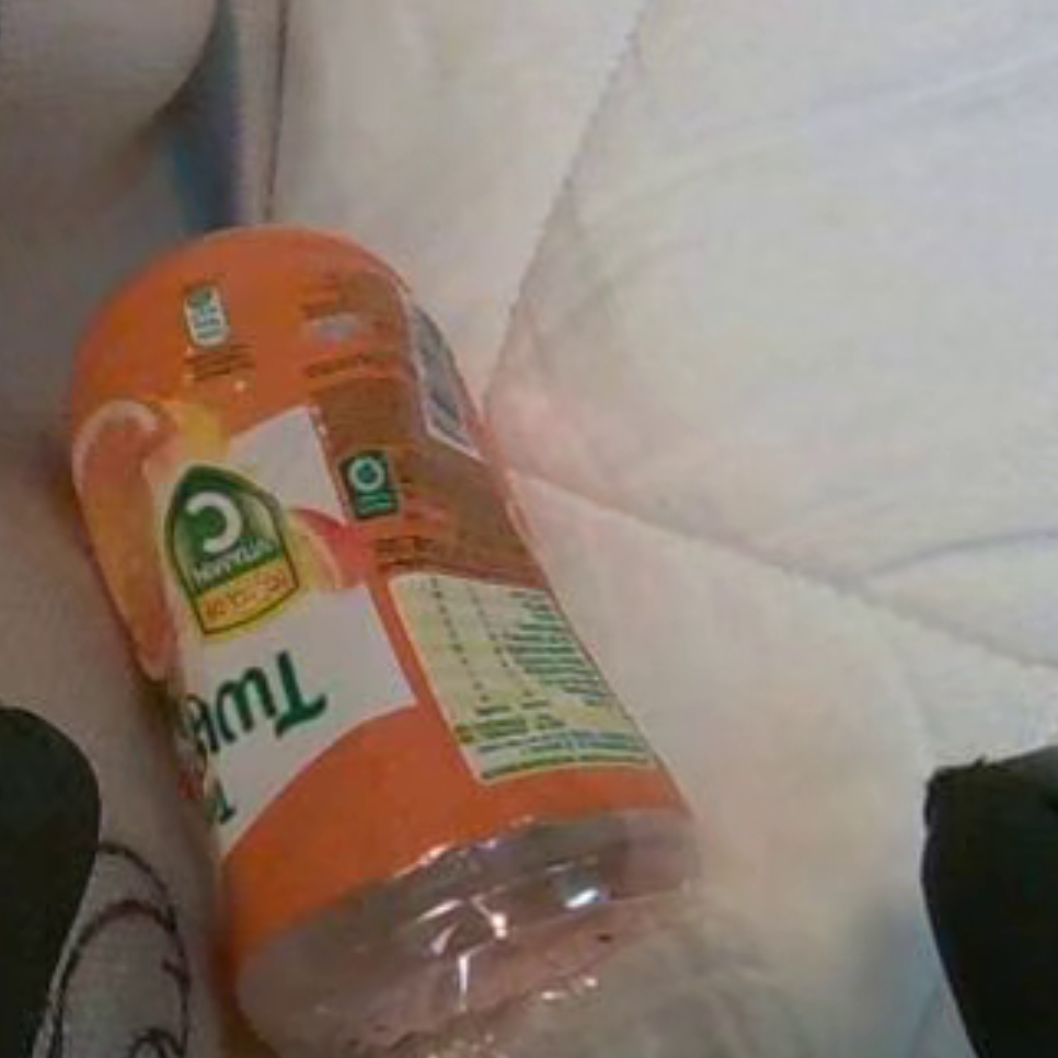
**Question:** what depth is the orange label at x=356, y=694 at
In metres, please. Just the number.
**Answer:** 0.128

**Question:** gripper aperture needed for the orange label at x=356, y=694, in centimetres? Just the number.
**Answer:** 4.3

